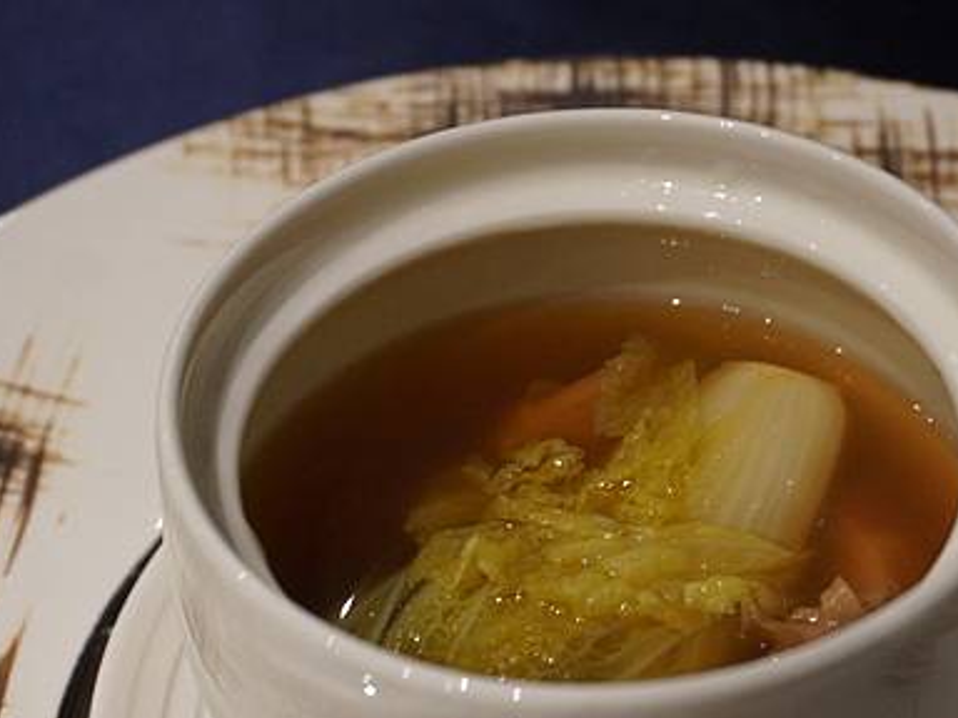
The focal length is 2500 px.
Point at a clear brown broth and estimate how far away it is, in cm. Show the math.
Position in the image: (517, 347)
Edge pixels: (253, 452), (941, 422)
Apparent span = sqrt((941 - 253)**2 + (452 - 422)**2) = 689 px
True span ~ 10.6 cm
Distance from the camera = focal length * true span / apparent span = 2500 * 10.6 / 689 = 38.5 cm
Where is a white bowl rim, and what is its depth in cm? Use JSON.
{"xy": [607, 691], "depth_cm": 29.9}
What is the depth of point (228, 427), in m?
0.355
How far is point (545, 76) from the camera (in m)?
0.506
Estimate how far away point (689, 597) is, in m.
0.347
